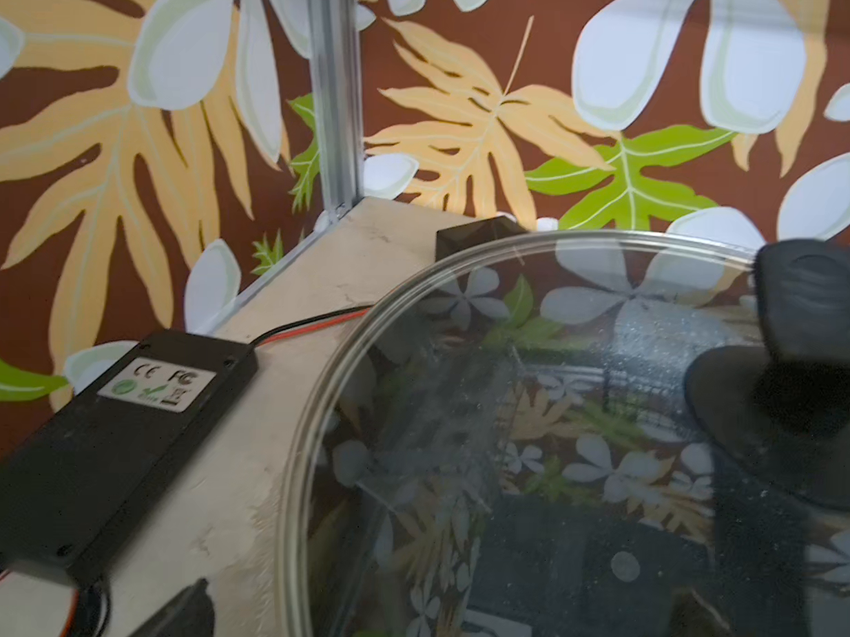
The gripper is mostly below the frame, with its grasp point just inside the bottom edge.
For this image, determine the depth of the wallpaper at column 52, row 163. (in millimeters) Tell me briefly. It's about 255 mm away.
How much do the fingers need to go left or right to get in line with the wallpaper at column 52, row 163 (millimeters)? Tell me briefly. Approximately 217 mm left.
To point directly at the wallpaper at column 52, row 163, which way does the arm need to shift in the wrist camera view, upward or downward? Tell me briefly. Needs to go up.
